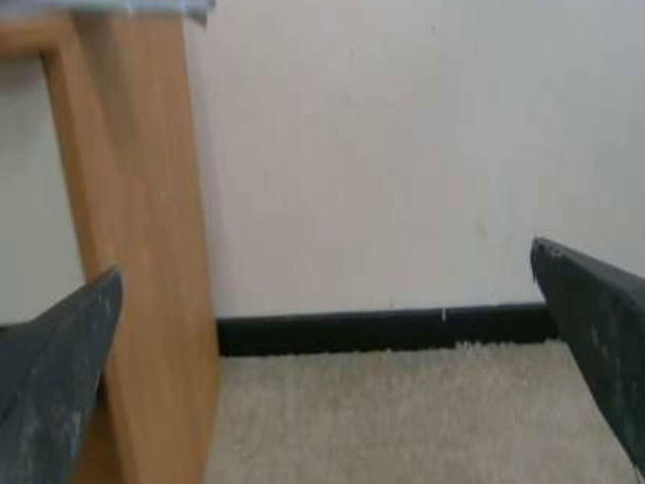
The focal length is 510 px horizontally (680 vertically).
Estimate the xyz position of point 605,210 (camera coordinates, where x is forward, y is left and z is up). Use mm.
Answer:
(786, -424, 36)

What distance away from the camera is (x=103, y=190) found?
1.211 feet

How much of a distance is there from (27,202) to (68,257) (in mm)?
40

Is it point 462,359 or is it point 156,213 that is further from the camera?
point 462,359

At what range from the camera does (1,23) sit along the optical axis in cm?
28.7

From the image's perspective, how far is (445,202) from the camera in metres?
0.768

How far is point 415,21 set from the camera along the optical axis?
2.208ft

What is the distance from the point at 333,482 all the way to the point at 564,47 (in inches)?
20.82

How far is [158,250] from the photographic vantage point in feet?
1.622

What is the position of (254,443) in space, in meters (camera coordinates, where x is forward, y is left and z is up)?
(0.703, 0.094, -0.208)

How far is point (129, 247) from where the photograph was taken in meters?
0.417

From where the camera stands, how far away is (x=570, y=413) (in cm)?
73.1

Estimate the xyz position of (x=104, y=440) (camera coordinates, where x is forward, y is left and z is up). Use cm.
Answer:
(59.3, 25.8, -17.7)

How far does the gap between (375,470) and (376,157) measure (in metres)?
0.319

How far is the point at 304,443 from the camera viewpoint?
2.301 feet

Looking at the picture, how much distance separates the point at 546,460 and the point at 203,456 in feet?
1.442

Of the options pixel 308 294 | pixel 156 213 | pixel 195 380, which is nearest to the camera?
pixel 156 213

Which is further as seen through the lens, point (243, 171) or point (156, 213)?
point (243, 171)

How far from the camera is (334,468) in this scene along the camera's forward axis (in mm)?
668

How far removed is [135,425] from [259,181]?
1.217ft

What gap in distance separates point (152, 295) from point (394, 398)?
0.414 metres

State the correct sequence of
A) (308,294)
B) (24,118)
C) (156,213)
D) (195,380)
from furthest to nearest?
(308,294), (195,380), (156,213), (24,118)

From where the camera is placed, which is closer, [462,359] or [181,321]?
[181,321]
